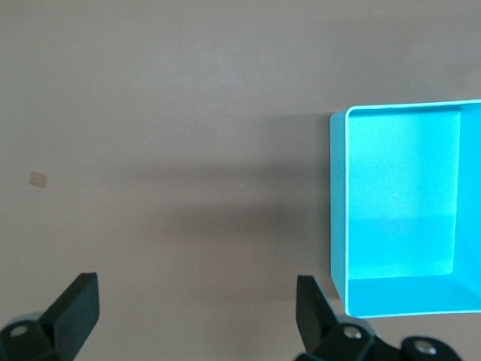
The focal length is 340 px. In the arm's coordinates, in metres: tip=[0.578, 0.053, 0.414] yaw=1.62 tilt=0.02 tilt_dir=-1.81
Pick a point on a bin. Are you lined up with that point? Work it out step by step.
Bin: at (339, 211)
Spot straight below the gripper: (218, 168)
Gap right in the image ≈ 0.190 m
Gap up in the image ≈ -0.063 m
Image right, in the arm's axes = (cos(yaw), sin(yaw)) = (cos(1.62), sin(1.62)) = (-0.049, 0.999)
Image up, in the arm's axes = (-sin(yaw), cos(yaw)) = (-0.999, -0.049)
Move = gap right × image right + gap up × image up = 0.190 × (-0.049, 0.999) + (-0.063) × (-0.999, -0.049) = (0.054, 0.193) m
Goal = tip + move = (0.578, 0.053) + (0.054, 0.193) = (0.632, 0.246) m
Distance to move = √(0.054² + 0.193²) = 0.200 m
Lined up (within 0.02 m)? 0.200 ≥ 0.02, so no
